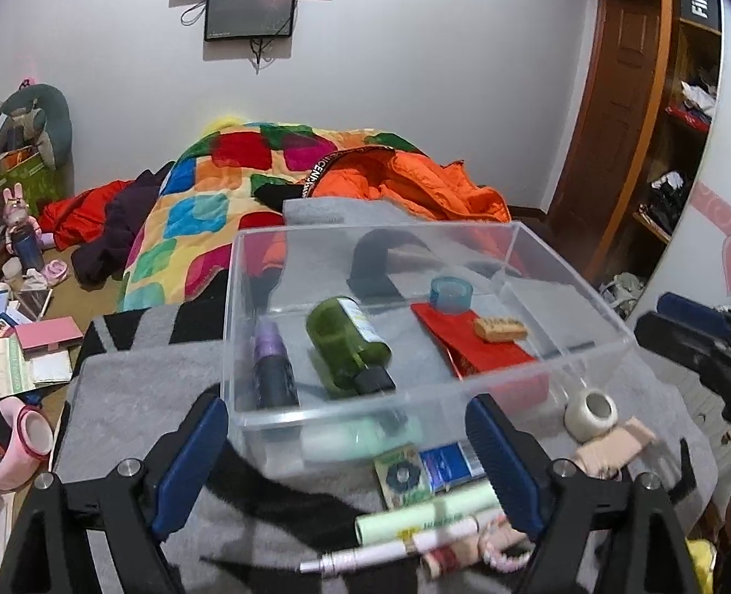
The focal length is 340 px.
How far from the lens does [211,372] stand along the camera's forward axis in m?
0.215

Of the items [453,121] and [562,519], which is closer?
[562,519]

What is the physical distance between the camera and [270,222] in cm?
58.4

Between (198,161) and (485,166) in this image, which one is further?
(485,166)

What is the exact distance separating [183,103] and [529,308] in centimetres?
169.7

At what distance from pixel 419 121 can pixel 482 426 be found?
6.269 ft

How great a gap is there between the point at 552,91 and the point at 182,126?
2245 millimetres

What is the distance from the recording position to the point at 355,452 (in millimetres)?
164

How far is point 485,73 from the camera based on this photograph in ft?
5.089

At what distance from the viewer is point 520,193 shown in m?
2.214

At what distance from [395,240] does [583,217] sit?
2.246m

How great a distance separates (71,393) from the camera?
180 mm

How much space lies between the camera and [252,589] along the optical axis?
0.109 metres

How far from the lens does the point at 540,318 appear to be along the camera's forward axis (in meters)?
0.279

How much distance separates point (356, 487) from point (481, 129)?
6.951 ft

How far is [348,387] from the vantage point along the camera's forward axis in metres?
0.205

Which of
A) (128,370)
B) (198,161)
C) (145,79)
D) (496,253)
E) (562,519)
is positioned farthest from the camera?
(145,79)

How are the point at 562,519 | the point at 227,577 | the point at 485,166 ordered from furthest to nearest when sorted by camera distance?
1. the point at 485,166
2. the point at 227,577
3. the point at 562,519

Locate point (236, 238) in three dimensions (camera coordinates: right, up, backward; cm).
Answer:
(-9.1, 4.2, -22.4)

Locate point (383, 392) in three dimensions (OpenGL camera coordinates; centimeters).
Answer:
(1.0, -5.3, -18.4)

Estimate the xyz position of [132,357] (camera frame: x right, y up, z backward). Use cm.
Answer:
(-17.5, -4.4, -20.7)

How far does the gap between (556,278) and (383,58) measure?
165.8 centimetres

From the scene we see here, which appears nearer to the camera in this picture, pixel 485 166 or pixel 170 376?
pixel 170 376
